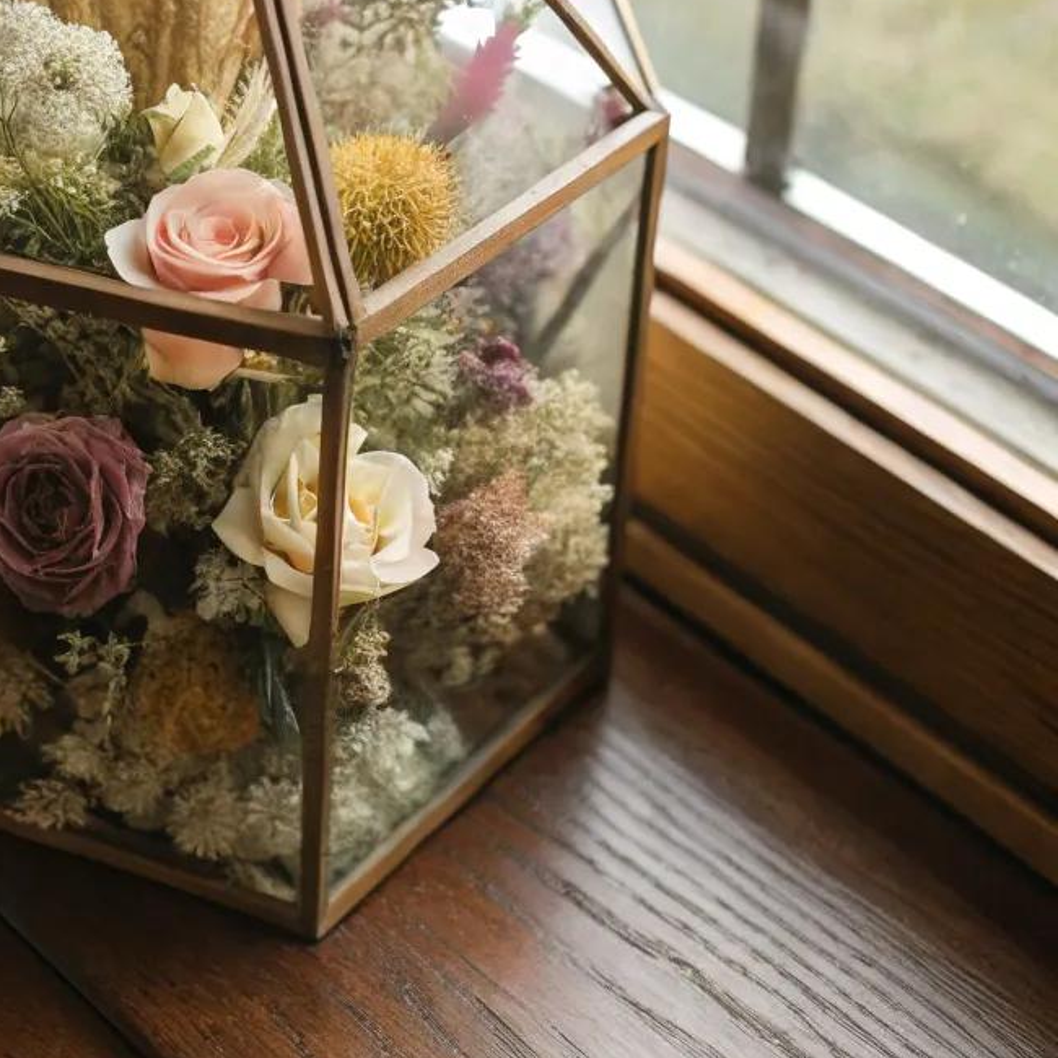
1. how far away is pixel (121,730) from the camera in this shot
(Unit: cm) Format: JSON
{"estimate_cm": 71.8}
2. does pixel (905,290) sit closer to the lens than the brass terrarium frame at (311,196) does
Format: JSON
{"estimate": false}
3. Let me know whether the glass terrarium is farther from the camera than 40 centimetres. Format: JSON
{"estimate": true}
4. How much distance separates the camera from the glass panel at (479,508)? (Unit: cm) Format: JSON
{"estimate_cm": 71.4}
